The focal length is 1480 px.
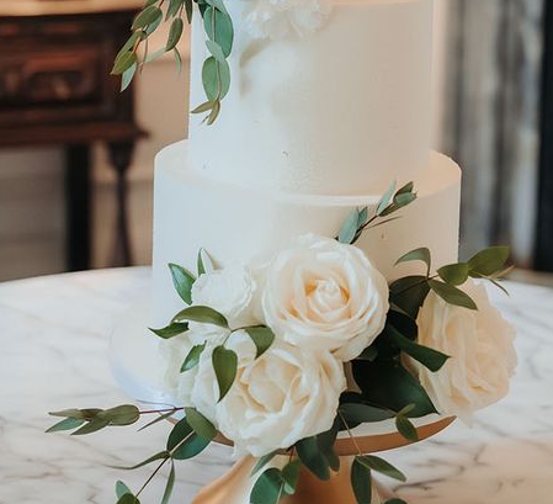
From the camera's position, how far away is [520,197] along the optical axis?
11.9ft

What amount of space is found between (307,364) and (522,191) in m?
2.73

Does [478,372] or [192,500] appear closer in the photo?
[478,372]

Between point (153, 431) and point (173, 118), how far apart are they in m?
2.26

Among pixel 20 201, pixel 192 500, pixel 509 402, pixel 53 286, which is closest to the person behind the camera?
pixel 192 500

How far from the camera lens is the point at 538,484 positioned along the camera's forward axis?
127 centimetres

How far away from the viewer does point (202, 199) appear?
1117 mm

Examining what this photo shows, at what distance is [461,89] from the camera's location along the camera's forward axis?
11.8 feet

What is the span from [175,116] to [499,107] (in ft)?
2.59

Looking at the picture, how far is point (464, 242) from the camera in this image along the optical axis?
12.2 feet

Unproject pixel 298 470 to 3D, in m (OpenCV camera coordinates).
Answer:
(0.02, 0.15, 1.00)

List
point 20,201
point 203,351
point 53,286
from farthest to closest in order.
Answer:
point 20,201 → point 53,286 → point 203,351

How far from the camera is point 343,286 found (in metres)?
0.98

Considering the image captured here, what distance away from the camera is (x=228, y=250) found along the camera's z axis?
111 centimetres

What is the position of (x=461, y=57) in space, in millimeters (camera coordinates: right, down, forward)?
(450, -474, 3592)

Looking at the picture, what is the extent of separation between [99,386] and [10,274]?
2.09 m

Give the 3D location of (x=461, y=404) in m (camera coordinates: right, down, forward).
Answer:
(0.13, 0.11, 1.02)

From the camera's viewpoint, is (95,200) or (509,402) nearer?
(509,402)

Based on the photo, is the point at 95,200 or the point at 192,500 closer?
the point at 192,500

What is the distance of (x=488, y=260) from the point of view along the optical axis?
1044 mm

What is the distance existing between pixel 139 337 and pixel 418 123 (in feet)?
1.01

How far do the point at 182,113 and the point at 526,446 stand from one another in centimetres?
238

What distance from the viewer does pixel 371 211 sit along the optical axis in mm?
1076
